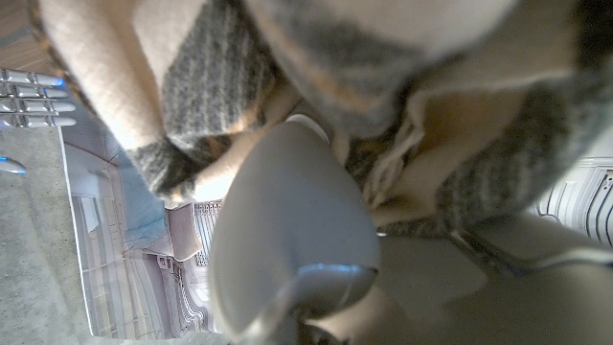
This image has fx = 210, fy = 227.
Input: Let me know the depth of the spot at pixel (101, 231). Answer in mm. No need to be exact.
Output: I'd estimate 758 mm.
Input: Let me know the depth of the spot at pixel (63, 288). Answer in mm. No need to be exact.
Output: I'd estimate 747 mm.
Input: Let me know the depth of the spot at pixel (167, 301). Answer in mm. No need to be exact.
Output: I'd estimate 787 mm.
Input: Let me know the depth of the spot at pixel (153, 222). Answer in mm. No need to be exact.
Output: I'd estimate 742 mm.
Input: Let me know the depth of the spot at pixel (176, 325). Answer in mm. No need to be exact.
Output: I'd estimate 776 mm.
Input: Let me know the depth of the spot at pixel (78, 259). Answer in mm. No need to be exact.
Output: I'd estimate 779 mm.
